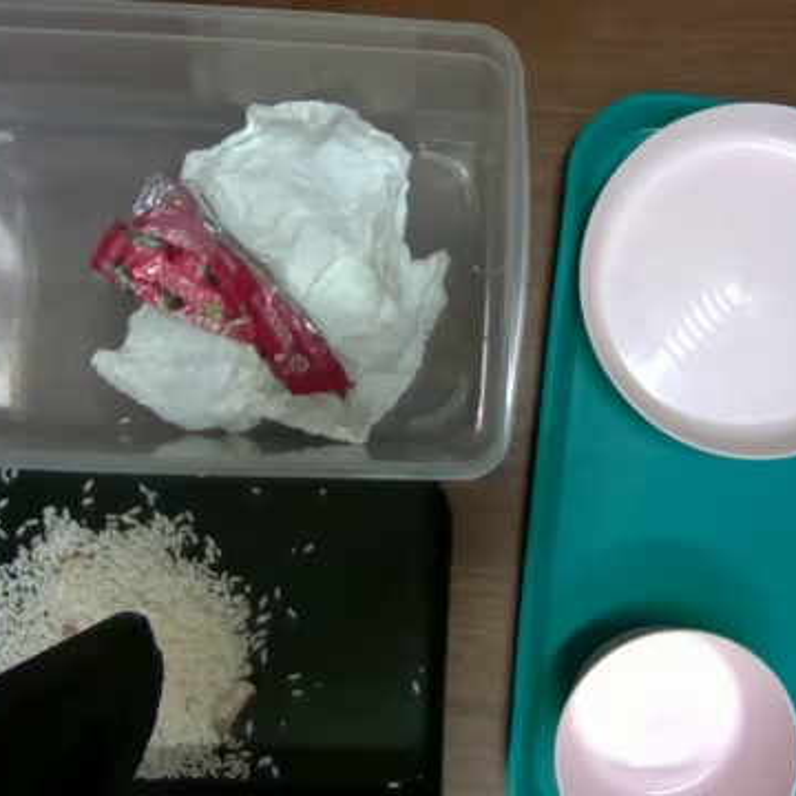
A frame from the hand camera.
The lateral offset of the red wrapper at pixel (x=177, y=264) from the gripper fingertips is 16 cm to the left.
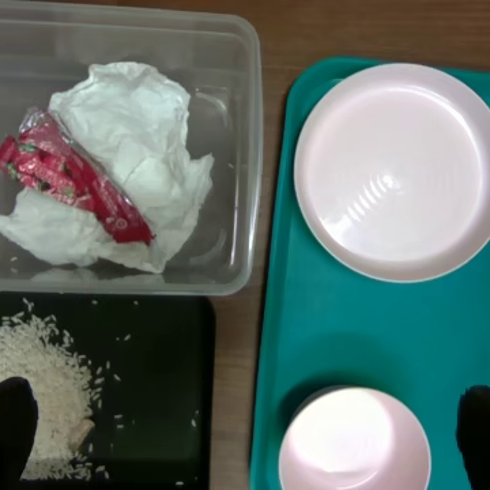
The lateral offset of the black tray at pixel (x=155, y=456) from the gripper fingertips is 8 cm to the left.
